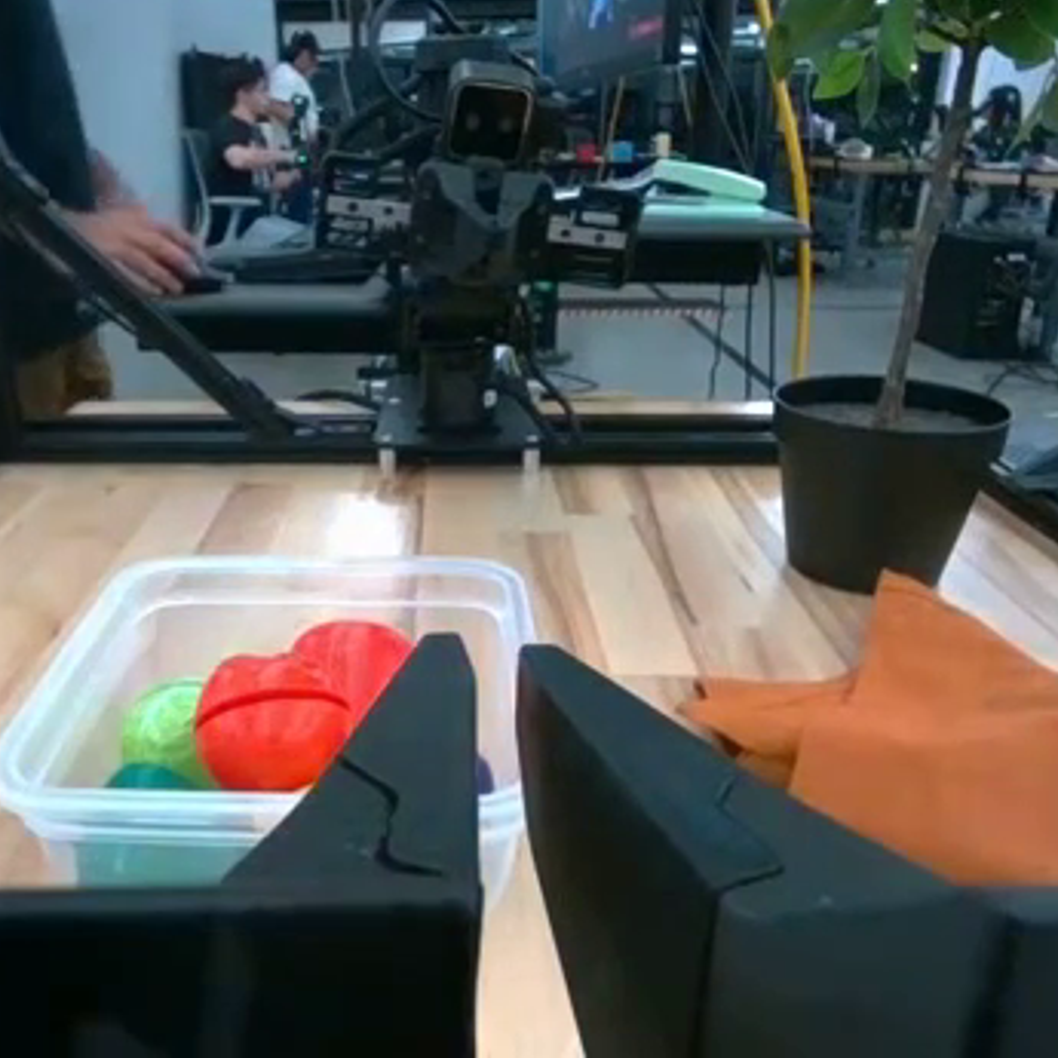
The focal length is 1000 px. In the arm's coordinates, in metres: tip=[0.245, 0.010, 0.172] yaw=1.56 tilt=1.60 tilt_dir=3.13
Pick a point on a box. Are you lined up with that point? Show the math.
Box: at (102, 676)
Going straight down, the gripper lands: below the picture
Error right in the picture ~ -0.116 m
Error up in the picture ~ 0.231 m
Picture right, in the arm's axes = (cos(yaw), sin(yaw)) = (cos(1.56), sin(1.56)) = (0.011, 1.000)
Picture up, in the arm's axes = (-sin(yaw), cos(yaw)) = (-1.000, 0.011)
Move = error right * picture right + error up * picture up = -0.116 * (0.011, 1.000) + 0.231 * (-1.000, 0.011) = (-0.232, -0.113) m
Goal = tip + move = (0.245, 0.010) + (-0.232, -0.113) = (0.013, -0.103) m
Distance to move = sqrt((-0.232)**2 + (-0.113)**2) = 0.258 m
Lined up (within 0.02 m)? 0.258 >= 0.02, so no
